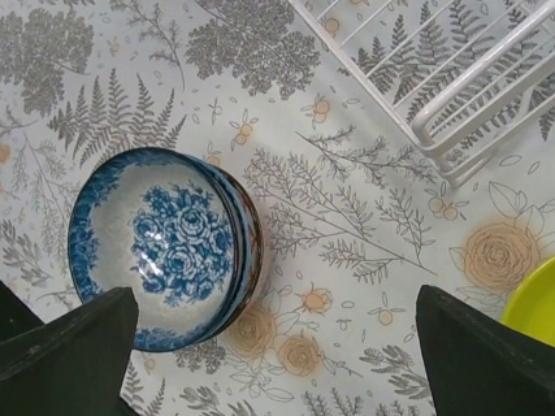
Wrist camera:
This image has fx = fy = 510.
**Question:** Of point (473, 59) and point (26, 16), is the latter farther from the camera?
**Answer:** yes

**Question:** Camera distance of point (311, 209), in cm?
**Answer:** about 35cm

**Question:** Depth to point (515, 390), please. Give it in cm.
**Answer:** about 8cm

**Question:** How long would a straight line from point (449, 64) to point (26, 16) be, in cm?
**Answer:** about 42cm

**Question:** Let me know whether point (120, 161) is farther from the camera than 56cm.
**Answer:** no

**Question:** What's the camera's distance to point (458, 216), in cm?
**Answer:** about 31cm

